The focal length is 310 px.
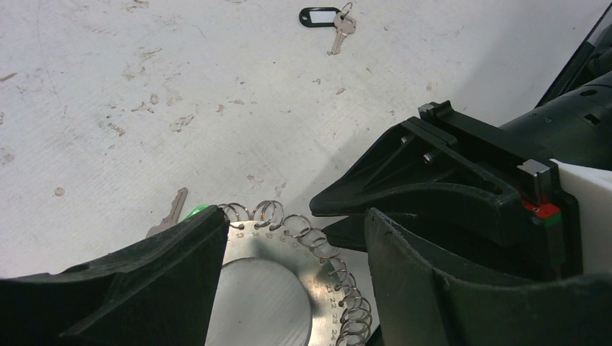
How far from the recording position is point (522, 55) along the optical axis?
14.23 inches

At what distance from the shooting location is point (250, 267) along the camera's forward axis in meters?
0.233

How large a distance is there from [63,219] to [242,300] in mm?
141

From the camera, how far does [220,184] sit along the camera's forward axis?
24.9cm

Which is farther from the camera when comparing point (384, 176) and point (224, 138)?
point (224, 138)

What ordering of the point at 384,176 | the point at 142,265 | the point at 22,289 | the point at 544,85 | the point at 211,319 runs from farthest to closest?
the point at 544,85
the point at 211,319
the point at 384,176
the point at 142,265
the point at 22,289

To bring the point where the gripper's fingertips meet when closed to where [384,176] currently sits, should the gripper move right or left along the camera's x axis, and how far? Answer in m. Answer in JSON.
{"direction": "right", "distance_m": 0.052}

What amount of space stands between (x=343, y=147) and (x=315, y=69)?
8.5cm

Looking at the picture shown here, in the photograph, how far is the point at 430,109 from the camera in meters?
0.178

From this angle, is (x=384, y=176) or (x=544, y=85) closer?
(x=384, y=176)

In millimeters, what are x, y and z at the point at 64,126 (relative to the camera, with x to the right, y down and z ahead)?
(-188, -40, 242)

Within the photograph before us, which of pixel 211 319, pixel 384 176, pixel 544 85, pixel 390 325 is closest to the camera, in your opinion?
pixel 390 325

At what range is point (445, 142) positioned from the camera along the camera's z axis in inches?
6.06

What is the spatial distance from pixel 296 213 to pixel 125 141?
0.147 m

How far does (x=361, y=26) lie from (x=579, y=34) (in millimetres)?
296

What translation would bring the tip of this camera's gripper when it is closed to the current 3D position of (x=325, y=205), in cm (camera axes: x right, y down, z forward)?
(1.8, 0.1, 4.4)

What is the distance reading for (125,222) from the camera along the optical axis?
22.8 cm

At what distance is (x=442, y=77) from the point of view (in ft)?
1.076

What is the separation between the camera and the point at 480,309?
0.049 metres

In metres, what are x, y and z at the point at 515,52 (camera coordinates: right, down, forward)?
(0.247, -0.145, 0.361)

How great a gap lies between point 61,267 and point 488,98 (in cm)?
40.8

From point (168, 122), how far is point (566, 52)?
461 mm

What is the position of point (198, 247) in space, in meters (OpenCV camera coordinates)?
(-0.038, 0.025, 0.112)

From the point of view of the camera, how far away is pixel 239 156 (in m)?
0.260

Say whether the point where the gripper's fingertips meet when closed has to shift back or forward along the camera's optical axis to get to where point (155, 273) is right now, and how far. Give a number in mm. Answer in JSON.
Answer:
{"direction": "back", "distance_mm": 68}

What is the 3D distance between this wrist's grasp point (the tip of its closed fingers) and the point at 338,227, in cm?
7.2
